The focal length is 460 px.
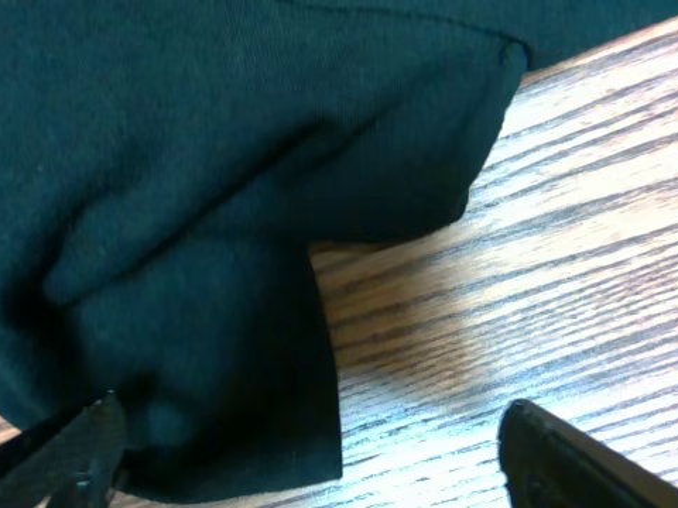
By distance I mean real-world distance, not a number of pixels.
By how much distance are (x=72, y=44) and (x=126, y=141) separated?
0.02m

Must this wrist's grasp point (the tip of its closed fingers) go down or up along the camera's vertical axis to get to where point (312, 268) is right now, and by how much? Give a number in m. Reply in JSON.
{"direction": "up", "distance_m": 0.030}

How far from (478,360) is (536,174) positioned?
0.154 ft

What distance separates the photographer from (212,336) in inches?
4.32

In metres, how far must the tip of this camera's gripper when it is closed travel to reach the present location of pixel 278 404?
0.02

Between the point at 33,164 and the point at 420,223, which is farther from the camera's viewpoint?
the point at 420,223

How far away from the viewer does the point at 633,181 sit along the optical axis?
0.358 feet

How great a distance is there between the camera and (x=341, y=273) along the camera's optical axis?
0.11 m

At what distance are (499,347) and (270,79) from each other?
0.269 ft

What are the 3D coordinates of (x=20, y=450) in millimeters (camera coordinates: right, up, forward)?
(-46, -29, 64)

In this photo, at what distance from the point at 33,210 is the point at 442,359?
0.316 ft

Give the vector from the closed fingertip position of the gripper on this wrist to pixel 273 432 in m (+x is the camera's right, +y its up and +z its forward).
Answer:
(-0.011, -0.011, 0.019)

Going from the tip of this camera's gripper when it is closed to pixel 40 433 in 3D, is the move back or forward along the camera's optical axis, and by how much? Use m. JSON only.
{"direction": "back", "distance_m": 0.026}

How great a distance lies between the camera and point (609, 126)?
0.354 ft

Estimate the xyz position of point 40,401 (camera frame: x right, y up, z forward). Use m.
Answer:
(-0.067, -0.033, 0.099)

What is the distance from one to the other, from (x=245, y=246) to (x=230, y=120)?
0.03 metres

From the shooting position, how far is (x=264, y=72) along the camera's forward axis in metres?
0.09

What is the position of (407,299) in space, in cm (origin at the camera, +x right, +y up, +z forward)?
(1.7, -1.1, 11.4)

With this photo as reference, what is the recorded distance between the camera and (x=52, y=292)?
0.10 metres

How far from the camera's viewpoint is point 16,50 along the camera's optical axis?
0.09 m

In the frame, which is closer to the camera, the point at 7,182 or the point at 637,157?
the point at 7,182

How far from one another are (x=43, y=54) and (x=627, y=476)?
12.2 cm

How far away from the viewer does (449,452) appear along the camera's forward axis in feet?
0.39

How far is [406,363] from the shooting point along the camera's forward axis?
0.380ft

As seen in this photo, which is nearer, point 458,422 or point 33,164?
point 33,164
